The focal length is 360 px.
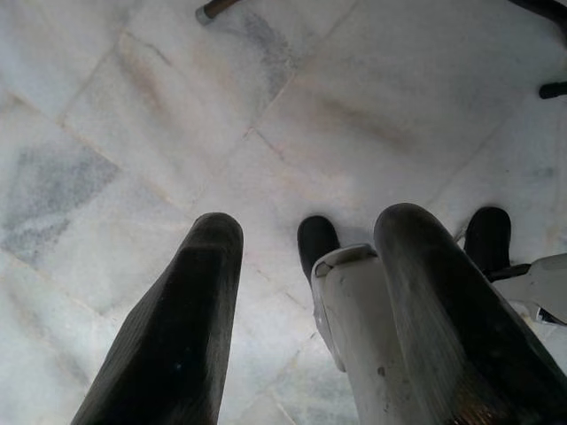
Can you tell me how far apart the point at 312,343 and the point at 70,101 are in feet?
1.965

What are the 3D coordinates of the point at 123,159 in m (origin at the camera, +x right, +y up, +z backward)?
(-0.284, 0.091, -0.626)

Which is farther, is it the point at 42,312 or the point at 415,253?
the point at 42,312

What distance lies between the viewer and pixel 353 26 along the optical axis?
23.60 inches

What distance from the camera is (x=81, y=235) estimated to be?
0.639 m

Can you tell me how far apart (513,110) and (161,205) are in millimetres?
623

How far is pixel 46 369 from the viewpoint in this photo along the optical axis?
0.660 meters

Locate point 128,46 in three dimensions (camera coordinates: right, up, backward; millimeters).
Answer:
(-270, 284, -613)

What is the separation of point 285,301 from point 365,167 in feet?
0.887

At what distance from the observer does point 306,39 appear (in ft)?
1.978

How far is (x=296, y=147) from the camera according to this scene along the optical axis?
616 mm

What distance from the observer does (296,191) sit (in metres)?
0.621

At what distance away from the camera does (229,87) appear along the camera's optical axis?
61.2cm

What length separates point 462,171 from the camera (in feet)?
2.005

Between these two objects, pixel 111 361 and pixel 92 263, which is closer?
pixel 111 361

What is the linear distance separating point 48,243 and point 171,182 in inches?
9.95

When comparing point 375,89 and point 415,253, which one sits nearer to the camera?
point 415,253

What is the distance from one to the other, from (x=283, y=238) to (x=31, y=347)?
0.508m

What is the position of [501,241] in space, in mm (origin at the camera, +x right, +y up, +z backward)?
(353, -48, -587)

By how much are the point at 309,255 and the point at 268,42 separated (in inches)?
14.36

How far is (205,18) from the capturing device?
1.975 feet
